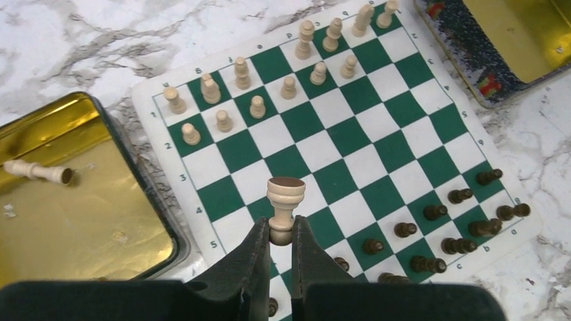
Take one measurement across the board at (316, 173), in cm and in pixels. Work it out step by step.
Physical span ≈ 33.5 cm
Endpoints: (191, 231), (470, 104)
Apparent span = √((470 - 191)² + (231 - 104)²) = 307 px
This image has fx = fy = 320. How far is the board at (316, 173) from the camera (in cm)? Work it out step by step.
Distance = focal length × physical span / apparent span = 320 × 33.5 / 307 = 34.9 cm
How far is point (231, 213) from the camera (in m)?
0.32
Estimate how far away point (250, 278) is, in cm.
8.0
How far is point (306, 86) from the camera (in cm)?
35.6
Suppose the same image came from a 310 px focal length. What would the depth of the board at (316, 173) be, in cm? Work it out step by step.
Distance = focal length × physical span / apparent span = 310 × 33.5 / 307 = 33.8 cm
